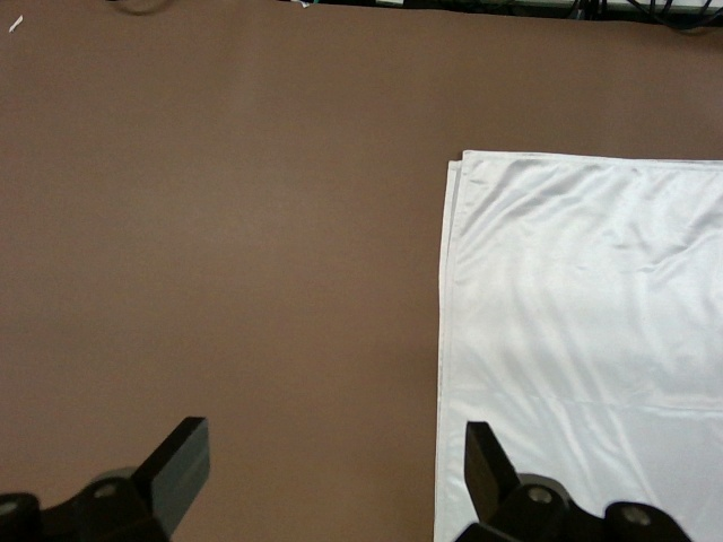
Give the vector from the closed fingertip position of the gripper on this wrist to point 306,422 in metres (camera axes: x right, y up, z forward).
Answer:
(-0.074, -0.151, 0.471)

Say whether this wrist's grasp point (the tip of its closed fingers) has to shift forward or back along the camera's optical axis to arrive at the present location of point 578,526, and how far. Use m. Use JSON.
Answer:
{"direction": "back", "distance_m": 0.064}

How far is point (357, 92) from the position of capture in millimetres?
614

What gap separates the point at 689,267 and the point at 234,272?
0.643 meters

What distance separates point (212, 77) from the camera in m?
0.619

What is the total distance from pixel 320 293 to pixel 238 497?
326mm

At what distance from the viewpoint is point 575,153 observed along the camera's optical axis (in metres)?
0.606

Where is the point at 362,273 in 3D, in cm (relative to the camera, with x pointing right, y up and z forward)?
(-0.4, 0.3, 62.4)

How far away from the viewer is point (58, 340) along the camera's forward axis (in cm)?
64.0

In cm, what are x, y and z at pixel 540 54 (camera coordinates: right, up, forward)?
(24.4, 30.7, 60.3)

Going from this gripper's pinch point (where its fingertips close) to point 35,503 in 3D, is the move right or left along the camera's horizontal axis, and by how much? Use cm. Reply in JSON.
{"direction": "left", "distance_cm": 6.6}

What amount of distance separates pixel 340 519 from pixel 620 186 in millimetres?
623

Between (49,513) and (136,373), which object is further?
(136,373)

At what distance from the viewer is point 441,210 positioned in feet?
2.023

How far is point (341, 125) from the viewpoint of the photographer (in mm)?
616

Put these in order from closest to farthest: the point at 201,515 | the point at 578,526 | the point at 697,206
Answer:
1. the point at 578,526
2. the point at 697,206
3. the point at 201,515

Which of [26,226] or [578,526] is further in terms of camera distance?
[26,226]

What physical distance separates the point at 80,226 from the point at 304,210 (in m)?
0.329

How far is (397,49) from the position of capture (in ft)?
1.999

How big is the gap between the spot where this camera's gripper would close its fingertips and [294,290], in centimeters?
47.5

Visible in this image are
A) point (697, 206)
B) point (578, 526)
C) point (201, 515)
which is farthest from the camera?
point (201, 515)

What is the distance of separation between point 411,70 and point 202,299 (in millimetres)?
441

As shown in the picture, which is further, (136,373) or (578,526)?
(136,373)

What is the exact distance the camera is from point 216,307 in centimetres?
63.2

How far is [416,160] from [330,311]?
0.245m

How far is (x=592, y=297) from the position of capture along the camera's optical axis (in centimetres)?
61.5

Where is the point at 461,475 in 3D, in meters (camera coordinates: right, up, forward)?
(0.140, -0.291, 0.634)
